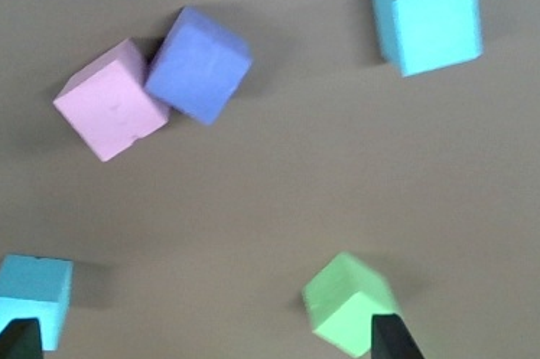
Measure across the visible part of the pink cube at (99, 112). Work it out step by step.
Physical size ≈ 6.4 cm
Edges: (75, 130), (143, 82)
Size in the image = √((143 - 75)² + (130 - 82)²) = 83 px
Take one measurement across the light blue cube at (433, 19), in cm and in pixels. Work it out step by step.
Physical size ≈ 8.1 cm
Edges: (376, 34), (478, 8)
Size in the image = √((478 - 376)² + (34 - 8)²) = 105 px
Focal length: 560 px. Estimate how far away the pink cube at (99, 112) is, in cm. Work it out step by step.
Distance from the camera = focal length × physical size / size in the image = 560 × 6.4 / 83 = 43.2 cm
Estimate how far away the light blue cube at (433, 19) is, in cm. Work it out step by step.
Distance from the camera = focal length × physical size / size in the image = 560 × 8.1 / 105 = 43.2 cm
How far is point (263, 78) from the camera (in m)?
0.478
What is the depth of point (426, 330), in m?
0.610
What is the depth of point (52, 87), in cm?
47.0
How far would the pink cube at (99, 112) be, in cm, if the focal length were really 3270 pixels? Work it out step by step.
Distance from the camera = focal length × physical size / size in the image = 3270 × 6.4 / 83 = 252.1 cm
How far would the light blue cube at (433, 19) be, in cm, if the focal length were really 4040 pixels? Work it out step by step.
Distance from the camera = focal length × physical size / size in the image = 4040 × 8.1 / 105 = 311.7 cm
